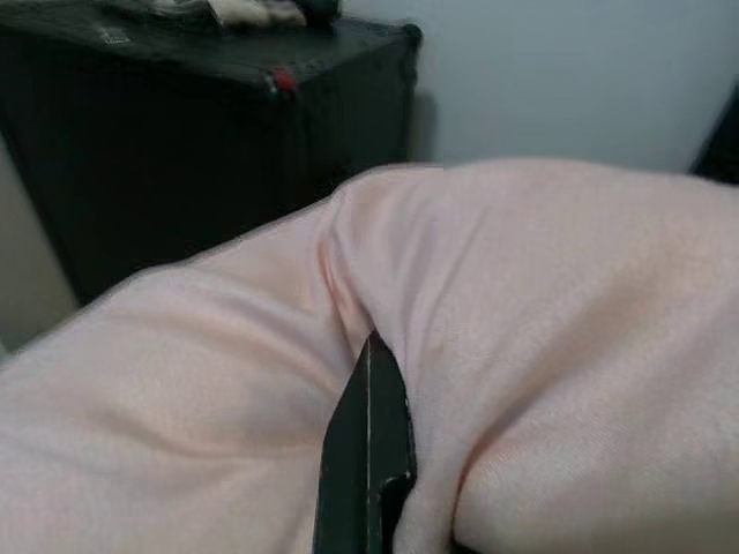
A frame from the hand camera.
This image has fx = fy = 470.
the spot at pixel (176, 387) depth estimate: 0.095 meters
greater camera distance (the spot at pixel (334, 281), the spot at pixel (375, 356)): the spot at pixel (334, 281)
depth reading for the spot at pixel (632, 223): 0.077 meters
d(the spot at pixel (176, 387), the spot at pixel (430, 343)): 0.054 meters
